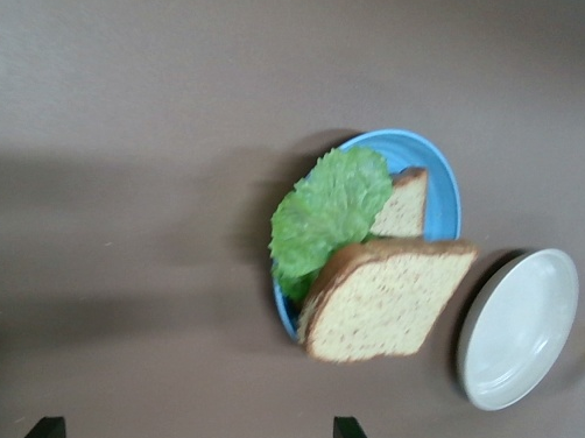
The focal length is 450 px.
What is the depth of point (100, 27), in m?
0.259
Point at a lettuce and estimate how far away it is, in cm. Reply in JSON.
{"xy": [331, 209], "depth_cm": 30.7}
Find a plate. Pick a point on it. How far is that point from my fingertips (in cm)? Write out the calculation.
Where the fingertips would meet: at (201, 426), depth ≈ 16.4 cm
Plate: at (517, 325), depth ≈ 55.0 cm
Ahead = object depth - fingertip depth = 55.0 - 16.4 = 38.6 cm
Right of the fingertips ≈ 36.4 cm
Down from the fingertips ≈ 2.4 cm
Distance = sqrt(ahead^2 + right^2 + down^2) = sqrt(38.6^2 + 36.4^2 + 2.4^2) = 53.1 cm
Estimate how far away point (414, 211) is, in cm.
38.3
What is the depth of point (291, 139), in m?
0.337
